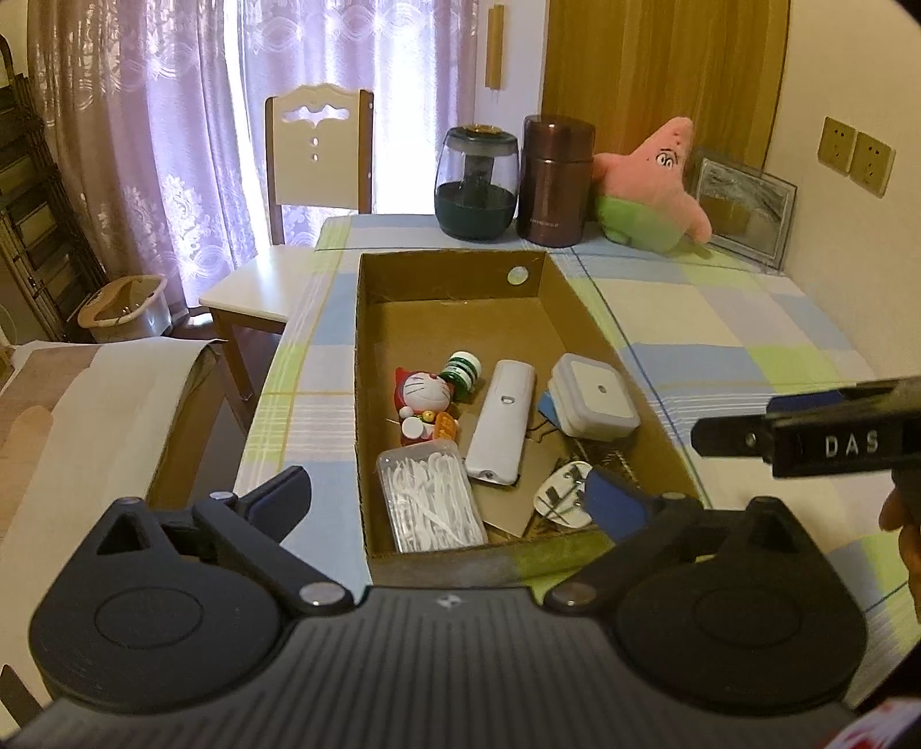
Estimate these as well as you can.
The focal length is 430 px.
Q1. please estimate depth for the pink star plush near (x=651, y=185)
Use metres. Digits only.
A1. 0.558

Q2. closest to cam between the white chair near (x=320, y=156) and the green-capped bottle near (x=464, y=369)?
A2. green-capped bottle

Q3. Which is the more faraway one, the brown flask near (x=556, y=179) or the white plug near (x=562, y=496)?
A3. brown flask

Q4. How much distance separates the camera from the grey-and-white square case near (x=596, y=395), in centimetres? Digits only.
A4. 29.7

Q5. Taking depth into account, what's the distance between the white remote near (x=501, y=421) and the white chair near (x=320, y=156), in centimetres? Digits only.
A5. 111.6

